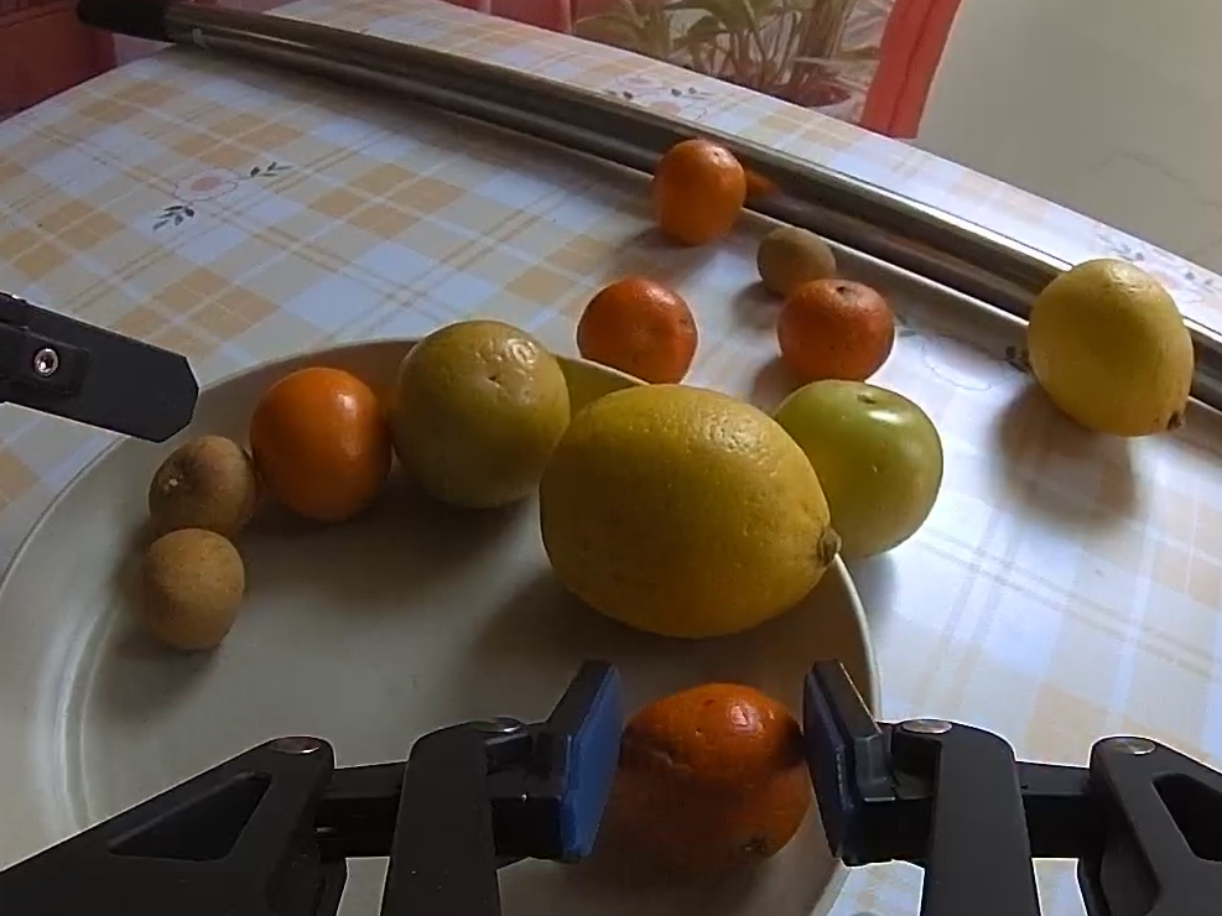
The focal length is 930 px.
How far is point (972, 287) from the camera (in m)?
0.344
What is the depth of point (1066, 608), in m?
0.246
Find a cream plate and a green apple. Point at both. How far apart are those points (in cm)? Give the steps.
Cream plate: at (76, 695), depth ≈ 16.9 cm
Green apple: at (862, 447), depth ≈ 22.6 cm
Offset in the image plane ≈ 19.0 cm
Depth offset = 22.6 − 16.9 = 5.7 cm
Distance = √(offset in the image plane² + depth offset²) = √(19.0² + 5.7²) = 19.8 cm
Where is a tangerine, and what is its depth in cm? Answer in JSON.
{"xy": [716, 781], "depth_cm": 12.1}
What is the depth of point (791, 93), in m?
1.104
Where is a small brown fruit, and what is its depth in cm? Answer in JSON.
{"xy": [796, 259], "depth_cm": 32.5}
